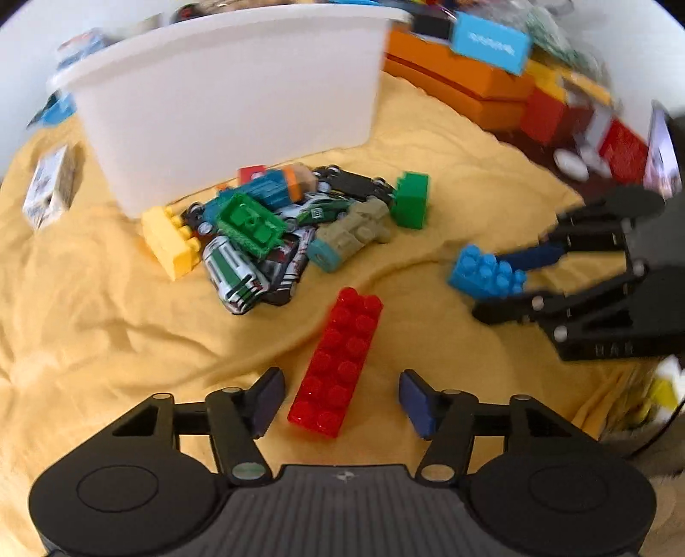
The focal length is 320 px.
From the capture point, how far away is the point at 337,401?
0.453 feet

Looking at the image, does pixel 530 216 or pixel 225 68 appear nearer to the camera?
pixel 225 68

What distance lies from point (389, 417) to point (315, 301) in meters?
0.080

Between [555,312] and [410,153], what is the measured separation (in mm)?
212

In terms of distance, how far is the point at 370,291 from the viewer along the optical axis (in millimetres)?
190

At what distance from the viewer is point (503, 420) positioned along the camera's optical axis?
0.087m

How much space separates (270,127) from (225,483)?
24.3cm

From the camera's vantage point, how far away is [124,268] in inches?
7.24

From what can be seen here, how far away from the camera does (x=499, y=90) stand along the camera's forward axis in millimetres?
323

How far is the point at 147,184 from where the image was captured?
195 mm

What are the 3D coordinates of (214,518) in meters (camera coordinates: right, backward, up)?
(-0.023, -0.044, -0.038)

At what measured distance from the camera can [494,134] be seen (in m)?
0.377

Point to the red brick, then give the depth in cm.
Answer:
[336, 362], 14.9 cm

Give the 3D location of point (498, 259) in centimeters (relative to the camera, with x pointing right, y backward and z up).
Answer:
(10.3, -19.4, 3.0)

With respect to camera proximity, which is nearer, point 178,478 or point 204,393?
point 178,478

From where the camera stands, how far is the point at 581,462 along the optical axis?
2.02 inches

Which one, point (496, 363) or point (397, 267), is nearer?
point (496, 363)

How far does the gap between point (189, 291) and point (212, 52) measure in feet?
0.520
